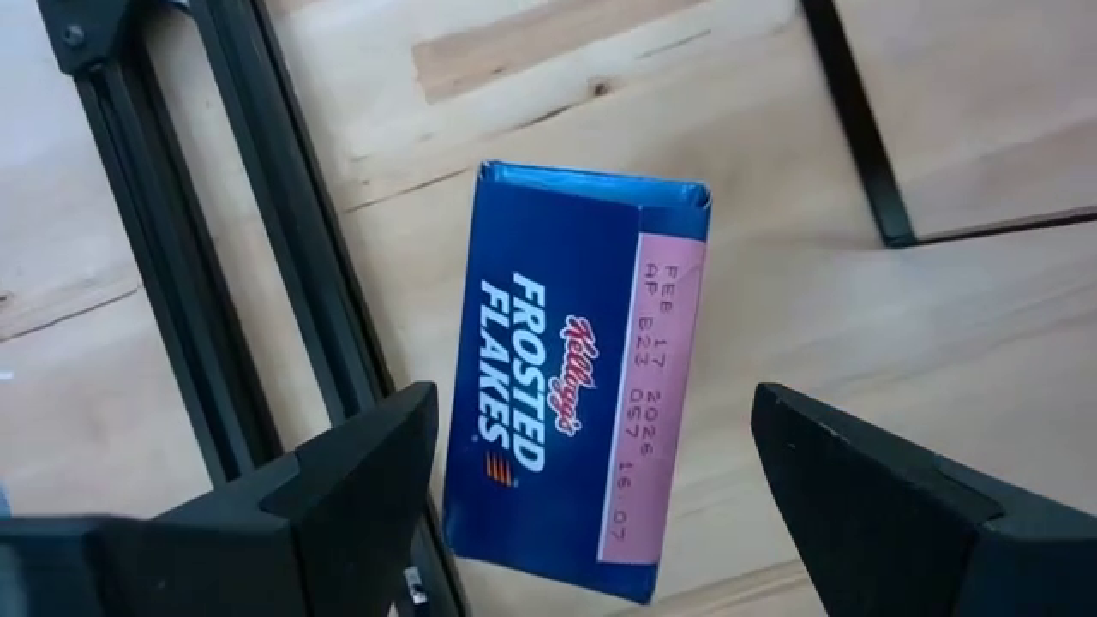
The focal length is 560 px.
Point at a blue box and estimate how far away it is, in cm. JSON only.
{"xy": [588, 239], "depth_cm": 9.1}
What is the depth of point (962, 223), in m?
0.200
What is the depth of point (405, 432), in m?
0.087
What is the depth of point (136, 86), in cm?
21.8
